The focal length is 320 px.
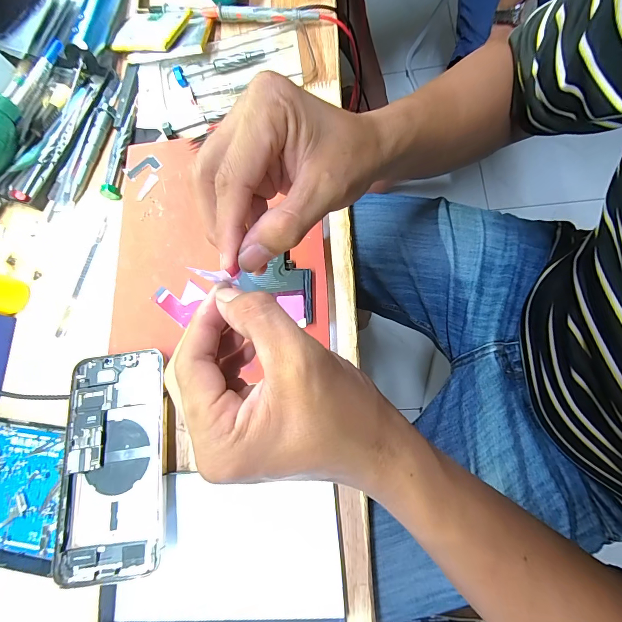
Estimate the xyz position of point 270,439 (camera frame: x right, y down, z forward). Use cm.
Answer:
(-1.7, 5.2, 12.9)

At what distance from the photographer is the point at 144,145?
12.84 inches

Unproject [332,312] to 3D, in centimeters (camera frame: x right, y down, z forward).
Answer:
(1.9, 0.1, 27.2)

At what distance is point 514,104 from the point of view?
284mm

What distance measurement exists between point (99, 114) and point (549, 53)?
414 mm

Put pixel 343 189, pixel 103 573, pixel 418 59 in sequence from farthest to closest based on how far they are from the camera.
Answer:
pixel 418 59 → pixel 103 573 → pixel 343 189

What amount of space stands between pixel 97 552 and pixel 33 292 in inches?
9.48

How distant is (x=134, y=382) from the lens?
0.852 feet

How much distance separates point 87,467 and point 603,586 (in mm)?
339

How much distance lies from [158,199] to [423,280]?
325 mm

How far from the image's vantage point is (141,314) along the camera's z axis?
0.284 metres

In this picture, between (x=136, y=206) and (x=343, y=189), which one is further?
(x=136, y=206)

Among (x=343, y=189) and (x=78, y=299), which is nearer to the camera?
(x=343, y=189)

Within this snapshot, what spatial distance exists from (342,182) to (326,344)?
0.136 meters

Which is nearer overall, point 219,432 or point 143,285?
point 219,432

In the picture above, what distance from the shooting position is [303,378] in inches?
4.99

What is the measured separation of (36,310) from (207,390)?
0.281 m

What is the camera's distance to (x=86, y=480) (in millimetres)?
241

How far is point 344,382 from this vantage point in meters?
0.133

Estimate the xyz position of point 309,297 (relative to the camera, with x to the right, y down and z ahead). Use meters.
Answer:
(-0.002, -0.011, 0.265)

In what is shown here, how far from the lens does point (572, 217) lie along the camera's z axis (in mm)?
1024

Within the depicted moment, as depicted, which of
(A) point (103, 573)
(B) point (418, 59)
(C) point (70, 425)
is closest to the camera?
(A) point (103, 573)

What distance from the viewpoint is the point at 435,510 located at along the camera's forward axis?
0.146 m
